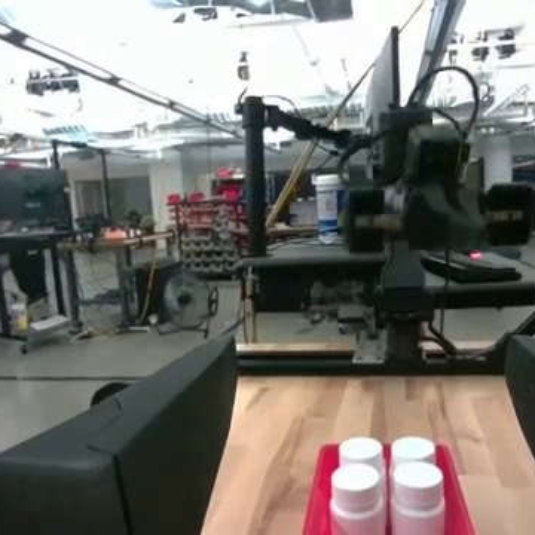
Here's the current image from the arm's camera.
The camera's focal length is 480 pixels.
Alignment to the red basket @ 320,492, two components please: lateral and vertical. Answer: 1.9 cm to the left, then 24.9 cm down
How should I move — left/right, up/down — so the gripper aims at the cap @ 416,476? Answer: 5.6 cm to the right, then 21.5 cm down
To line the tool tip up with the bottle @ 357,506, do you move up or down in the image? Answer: Down
